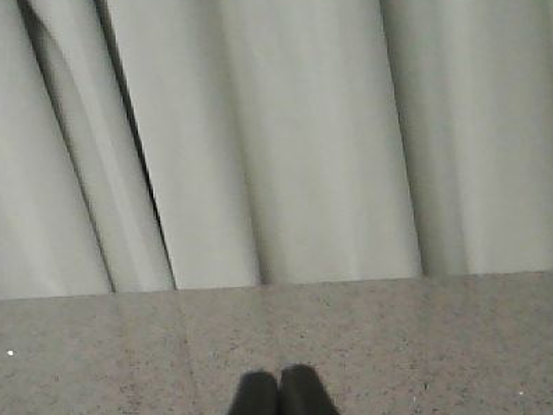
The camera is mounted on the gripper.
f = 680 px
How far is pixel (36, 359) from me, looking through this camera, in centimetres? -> 65.4 centimetres
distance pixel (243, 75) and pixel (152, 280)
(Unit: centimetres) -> 24.7 centimetres
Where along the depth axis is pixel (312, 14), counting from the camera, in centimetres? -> 64.2 centimetres
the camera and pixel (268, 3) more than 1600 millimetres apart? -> No
